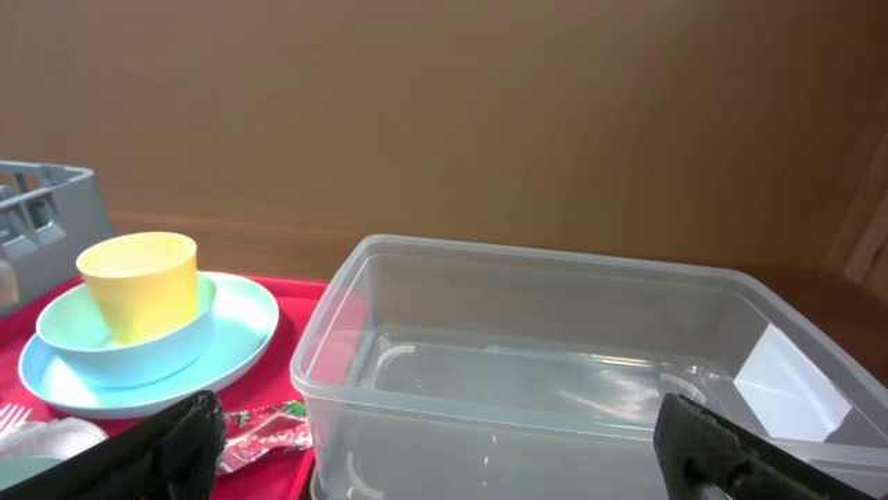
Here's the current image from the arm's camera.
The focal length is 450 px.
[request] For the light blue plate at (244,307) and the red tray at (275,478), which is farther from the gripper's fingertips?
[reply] light blue plate
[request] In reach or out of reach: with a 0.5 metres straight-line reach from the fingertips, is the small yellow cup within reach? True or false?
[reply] true
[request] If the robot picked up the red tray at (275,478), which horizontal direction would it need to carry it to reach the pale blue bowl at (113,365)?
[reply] left
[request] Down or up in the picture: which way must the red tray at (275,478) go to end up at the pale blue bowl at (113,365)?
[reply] up
